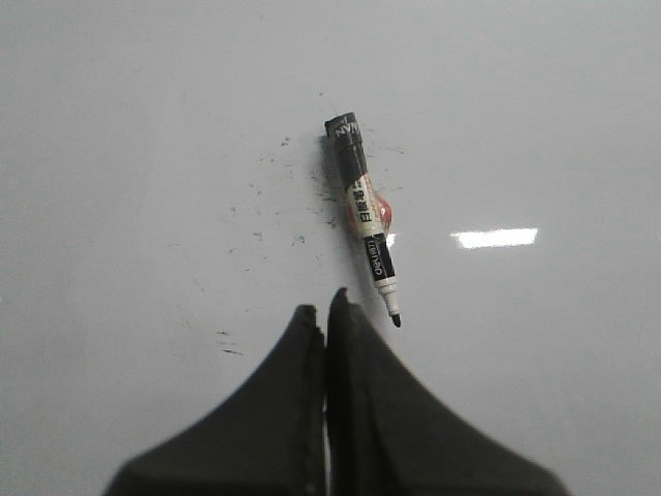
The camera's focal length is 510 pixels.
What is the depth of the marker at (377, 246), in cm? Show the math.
Physical span ~ 13.7 cm
Endpoints: (338, 117), (400, 319)
Span in the image = sqrt((400 - 338)**2 + (319 - 117)**2) = 211 px
Depth = focal length * physical span / span in the image = 510 * 13.7 / 211 = 33.1 cm
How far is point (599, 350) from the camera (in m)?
0.34
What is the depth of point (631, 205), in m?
0.35
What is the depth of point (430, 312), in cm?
34.1
